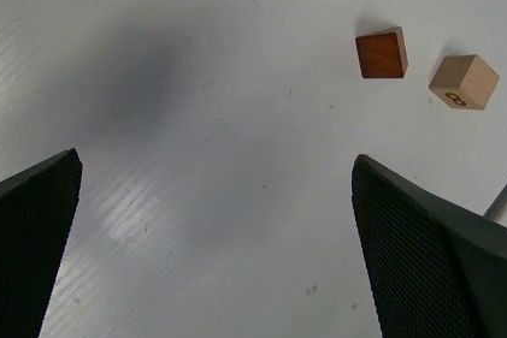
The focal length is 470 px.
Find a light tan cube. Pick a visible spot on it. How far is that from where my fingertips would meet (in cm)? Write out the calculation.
Where the fingertips would meet: pixel (213, 162), depth ≈ 14.9 cm
Light tan cube: pixel (465, 79), depth ≈ 33.0 cm
Forward = object depth − fingertip depth = 33.0 − 14.9 = 18.1 cm
Right of the fingertips ≈ 17.0 cm
Down from the fingertips ≈ -3.6 cm
Straight-line distance = √(forward² + right² + down²) = √(18.1² + 17.0² + (-3.6)²) = 25.1 cm
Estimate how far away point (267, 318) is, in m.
0.31
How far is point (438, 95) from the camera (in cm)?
35.6
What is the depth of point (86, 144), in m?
0.26
